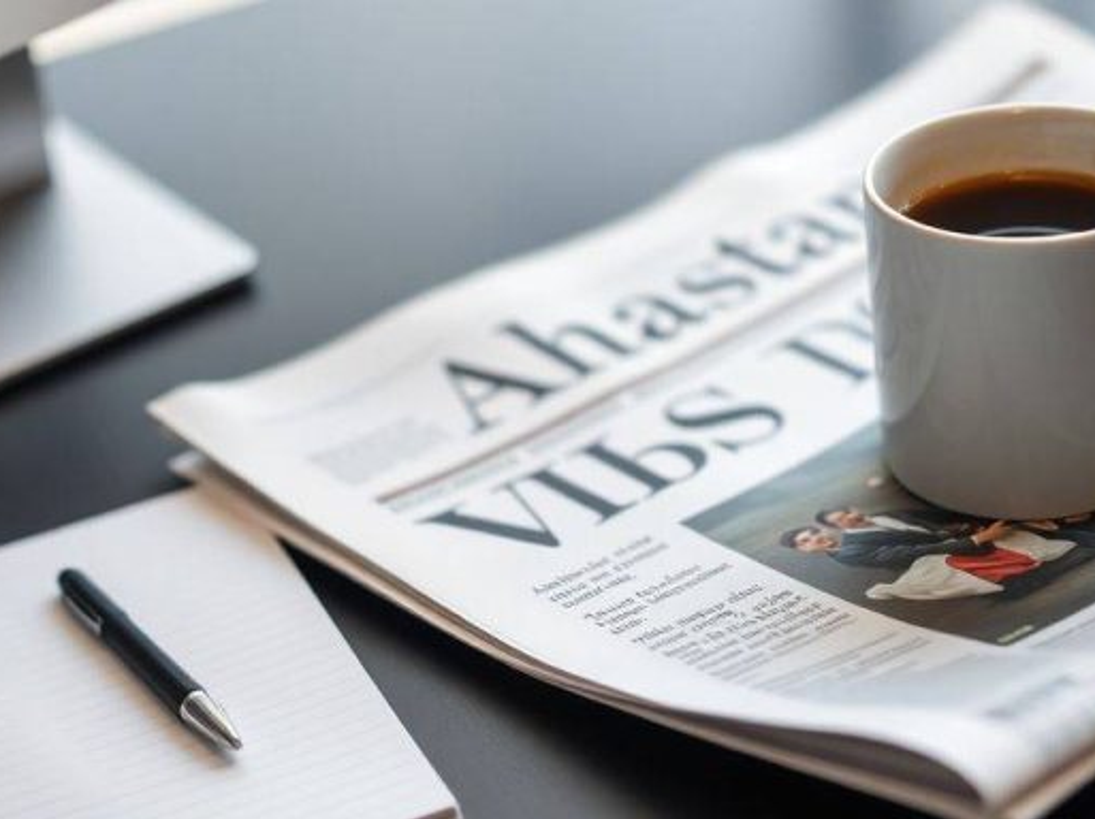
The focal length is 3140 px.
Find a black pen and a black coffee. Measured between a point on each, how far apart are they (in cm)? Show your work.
Black pen: pixel (146, 660), depth ~ 91.0 cm
Black coffee: pixel (1027, 203), depth ~ 91.9 cm
Gap in the image plane ~ 28.9 cm
Depth gap = 91.9 - 91.0 = 0.9 cm
Distance = sqrt(gap in the image plane**2 + depth gap**2) = sqrt(28.9**2 + 0.9**2) = 28.9 cm
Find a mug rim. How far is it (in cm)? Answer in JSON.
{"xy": [1029, 111], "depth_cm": 92.8}
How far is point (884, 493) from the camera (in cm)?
93.9
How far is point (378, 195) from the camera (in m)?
1.139
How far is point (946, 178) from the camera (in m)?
0.932
